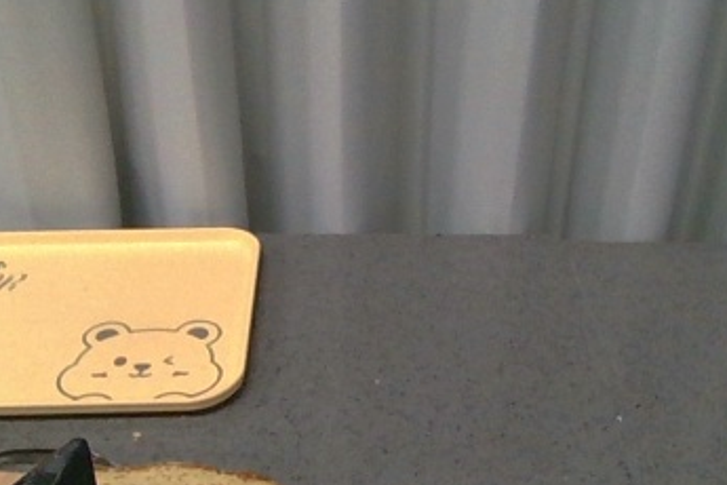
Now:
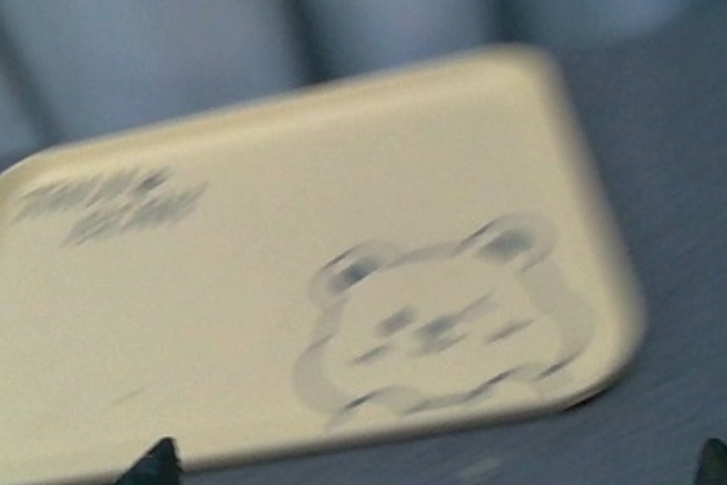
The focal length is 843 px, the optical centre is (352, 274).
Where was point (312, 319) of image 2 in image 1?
[72, 354]
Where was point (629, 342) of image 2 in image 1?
[239, 385]
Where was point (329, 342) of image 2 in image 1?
[78, 366]
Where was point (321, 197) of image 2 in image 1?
[103, 291]
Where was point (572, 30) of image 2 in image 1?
[294, 224]
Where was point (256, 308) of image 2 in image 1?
[40, 344]
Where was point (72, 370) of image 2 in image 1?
out of view
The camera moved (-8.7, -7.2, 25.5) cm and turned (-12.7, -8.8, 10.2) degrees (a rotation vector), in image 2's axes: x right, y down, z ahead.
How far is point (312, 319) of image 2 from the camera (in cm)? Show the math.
Same point in image 1: (72, 354)
Lens distortion: small
Corrected for the turn = (72, 354) rotated by (12.7, 8.8, -10.2) degrees = (211, 203)
Shift in y = 203 − 319 = -116 px
Pixels from centre = 203 − 274 = -71 px
Depth = (focal length × move down − pixels from centre × move ahead) ÷ shift = (843 × (-7.2) − (-71) × 25.5) ÷ (-116) = (-6069.6 − (-1810.5)) ÷ (-116) = -4259.1 ÷ (-116) = 36.7 cm
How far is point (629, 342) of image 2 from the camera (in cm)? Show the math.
Same point in image 1: (239, 385)
Lens distortion: small
Corrected for the turn = (239, 385) rotated by (12.7, 8.8, -10.2) degrees = (374, 204)
Shift in x = 374 − 629 = -255 px
Pixels from centre = 374 − 352 = 22 px
Depth = (focal length × move right − pixels from centre × move ahead) ÷ shift = (843 × (-8.7) − 22 × 25.5) ÷ (-255) = (-7334.1 − 561) ÷ (-255) = -7895.1 ÷ (-255) = 31.0 cm
